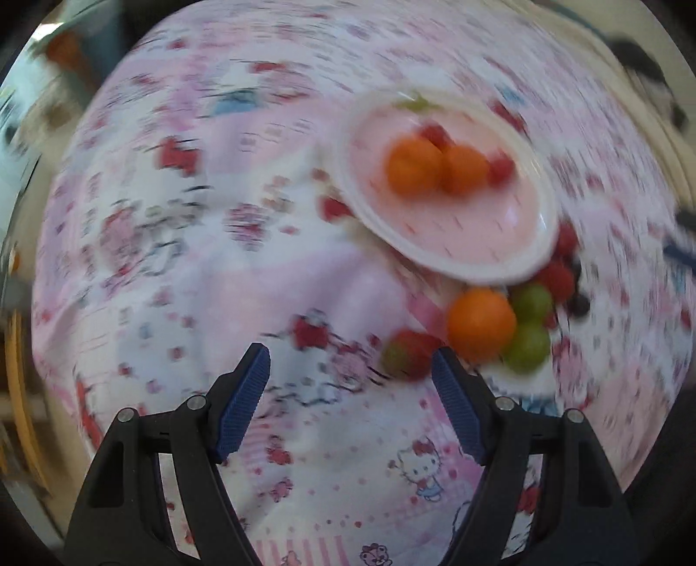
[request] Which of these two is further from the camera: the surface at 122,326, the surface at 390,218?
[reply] the surface at 390,218
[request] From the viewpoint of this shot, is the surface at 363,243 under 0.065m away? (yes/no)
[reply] no
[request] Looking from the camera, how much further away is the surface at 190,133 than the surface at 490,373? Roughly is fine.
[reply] 0.03m
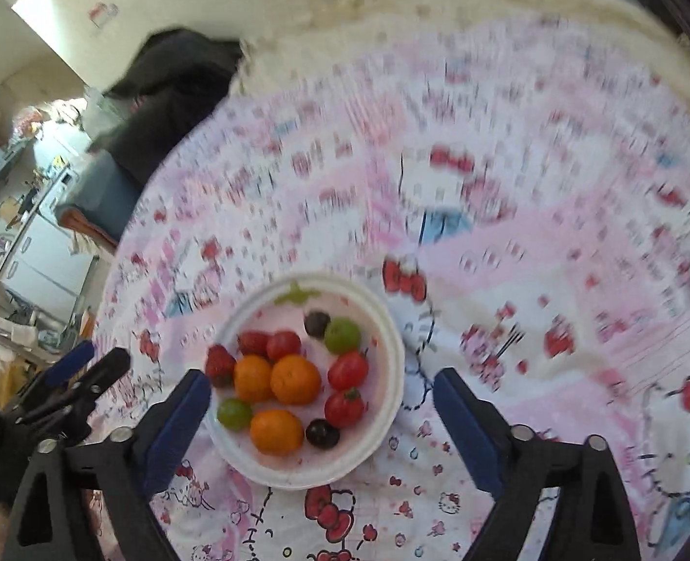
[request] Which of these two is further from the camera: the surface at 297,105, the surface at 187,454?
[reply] the surface at 297,105
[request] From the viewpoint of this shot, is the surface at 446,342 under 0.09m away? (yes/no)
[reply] no
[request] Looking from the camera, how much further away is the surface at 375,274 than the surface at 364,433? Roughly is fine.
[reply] 0.06m
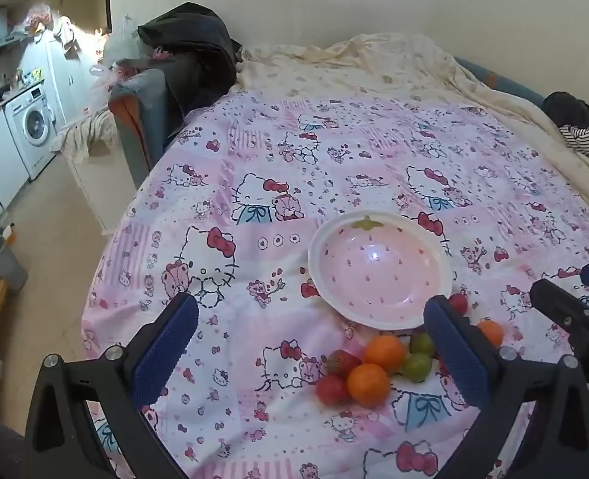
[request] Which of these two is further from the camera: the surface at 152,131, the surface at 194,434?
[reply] the surface at 152,131
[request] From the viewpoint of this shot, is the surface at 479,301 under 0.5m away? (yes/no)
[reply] yes
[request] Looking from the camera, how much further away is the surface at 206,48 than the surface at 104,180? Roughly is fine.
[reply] 0.16m
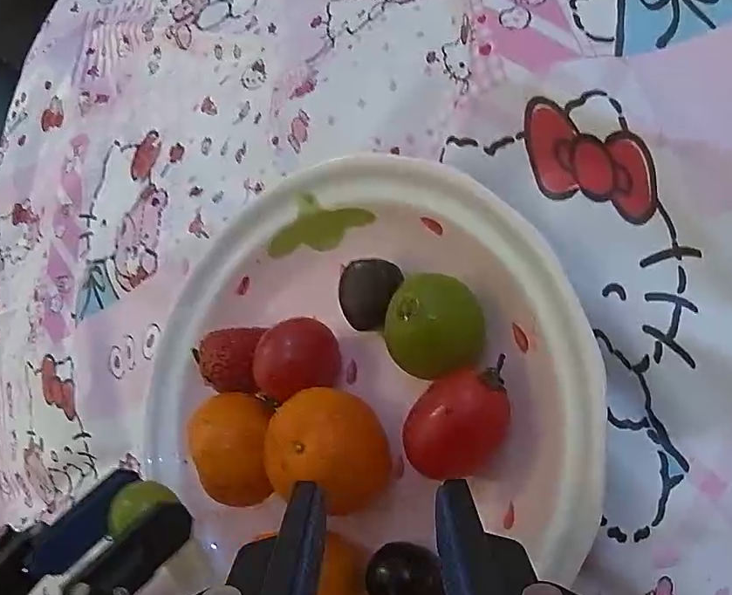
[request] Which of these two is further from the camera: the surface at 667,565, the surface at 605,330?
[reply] the surface at 605,330
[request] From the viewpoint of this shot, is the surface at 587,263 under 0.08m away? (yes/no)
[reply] no
